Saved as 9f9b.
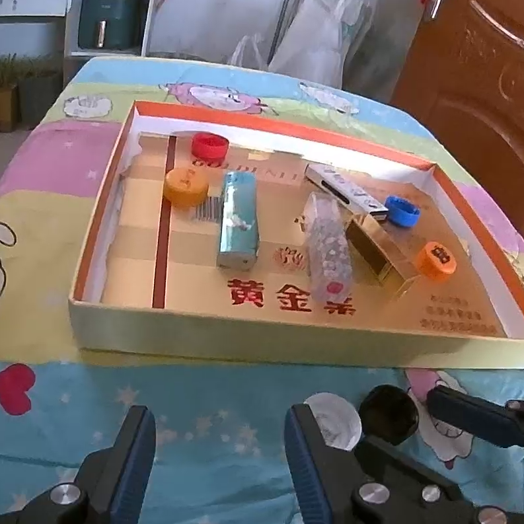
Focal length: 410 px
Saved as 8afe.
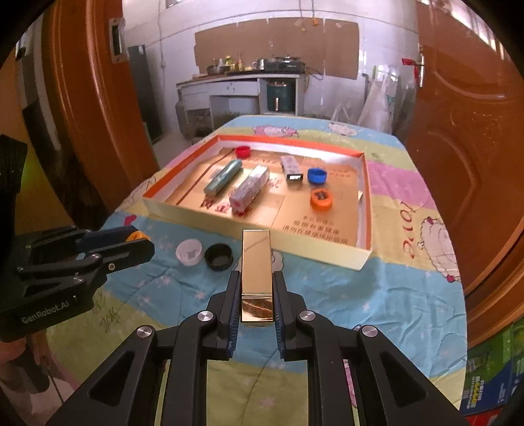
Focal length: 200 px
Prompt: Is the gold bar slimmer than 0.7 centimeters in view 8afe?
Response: no

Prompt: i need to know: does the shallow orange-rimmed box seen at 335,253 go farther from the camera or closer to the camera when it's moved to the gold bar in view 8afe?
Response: closer

